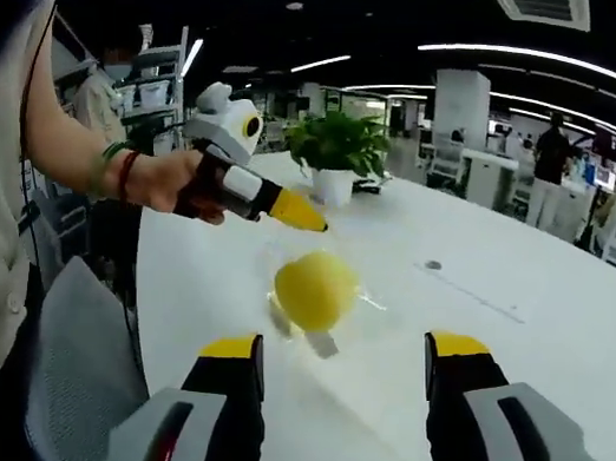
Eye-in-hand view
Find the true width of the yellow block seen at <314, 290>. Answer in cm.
7.3 centimeters.
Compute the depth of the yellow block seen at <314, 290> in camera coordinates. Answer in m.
0.218 meters.
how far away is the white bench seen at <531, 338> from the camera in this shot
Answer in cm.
32.3 centimeters.
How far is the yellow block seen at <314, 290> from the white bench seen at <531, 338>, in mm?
408 millimeters.
